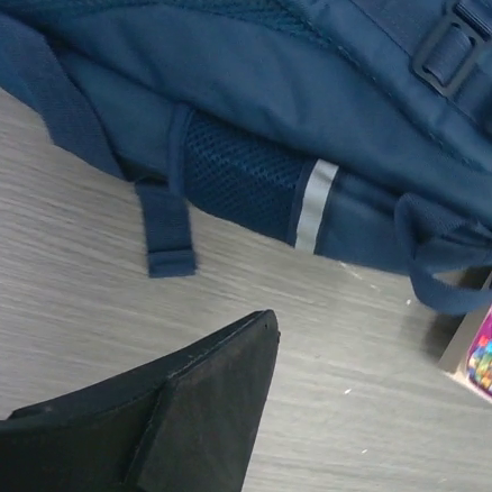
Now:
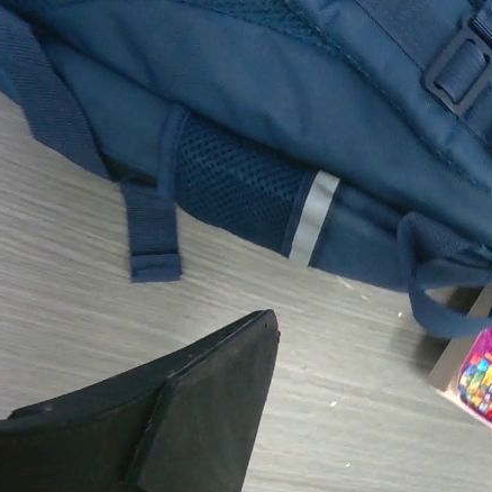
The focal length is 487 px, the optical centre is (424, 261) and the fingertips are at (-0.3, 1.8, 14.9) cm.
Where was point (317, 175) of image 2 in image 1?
[316, 163]
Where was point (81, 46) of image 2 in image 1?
[92, 54]
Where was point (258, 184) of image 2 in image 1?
[261, 175]
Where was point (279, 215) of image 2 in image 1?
[282, 203]
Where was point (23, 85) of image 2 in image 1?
[42, 95]
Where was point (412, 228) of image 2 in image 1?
[409, 209]
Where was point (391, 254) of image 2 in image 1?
[390, 236]
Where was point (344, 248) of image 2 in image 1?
[346, 233]
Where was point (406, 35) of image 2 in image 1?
[392, 23]
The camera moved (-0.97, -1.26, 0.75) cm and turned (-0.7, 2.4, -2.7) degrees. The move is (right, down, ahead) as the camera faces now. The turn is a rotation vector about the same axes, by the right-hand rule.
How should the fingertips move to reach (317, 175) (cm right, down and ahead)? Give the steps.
Same point in image 1: (316, 163)
Lens distortion: small
Without the rotation = (316, 163) rotated by (0.7, -2.4, 2.7) degrees = (299, 150)
Disparity in y = 150 - 175 = -25 px
Pixels from centre = 150 - 261 = -111 px
Depth = (focal length · move down - pixels from centre · move ahead) / disparity = (487 · (-1.26) - (-111) · 0.75) / (-25) = (-613.62 - (-83.25)) / (-25) = -530.37 / (-25) = 21.2 cm
Right of the camera = (x - centre x) · depth / focal length = (317 - 424) · 21.2 / 487 = -4.7 cm
Down from the camera = (y - centre y) · depth / focal length = (175 - 261) · 21.2 / 487 = -3.7 cm
From the fingertips = (right, down, depth) - fingertips = (-4.7, -3.7, 21.2) - (-0.3, 1.8, 14.9) = (-4.4, -5.5, 6.3) cm
Would closing now pinch that exact spot? no
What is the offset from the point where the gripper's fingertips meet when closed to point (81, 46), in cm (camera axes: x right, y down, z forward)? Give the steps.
Same point in image 1: (92, 54)
Lens distortion: small
Without the rotation = (92, 54) rotated by (0.7, -2.4, 2.7) degrees = (70, 24)
Disparity in y = 24 - 46 = -22 px
Pixels from centre = 24 - 261 = -237 px
Depth = (focal length · move down - pixels from centre · move ahead) / disparity = (487 · (-1.26) - (-237) · 0.75) / (-22) = (-613.62 - (-177.75)) / (-22) = -435.87 / (-22) = 19.8 cm
Right of the camera ≈ -14.1 cm
Down from the camera ≈ -8.9 cm
From the fingertips = (right, down, depth) - fingertips = (-14.1, -8.9, 19.8) - (-0.3, 1.8, 14.9) = (-13.8, -10.7, 4.9) cm
Would closing now pinch that exact spot? no
